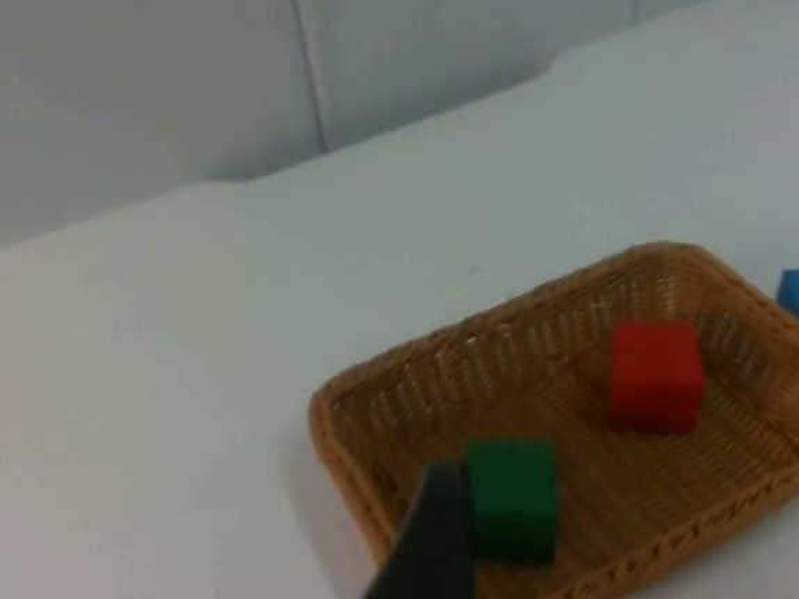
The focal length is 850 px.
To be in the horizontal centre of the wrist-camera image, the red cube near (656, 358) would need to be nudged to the left.
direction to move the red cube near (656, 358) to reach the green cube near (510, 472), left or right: left
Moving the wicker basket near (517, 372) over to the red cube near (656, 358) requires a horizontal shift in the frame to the right.
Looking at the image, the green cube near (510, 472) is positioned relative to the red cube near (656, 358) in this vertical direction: down.
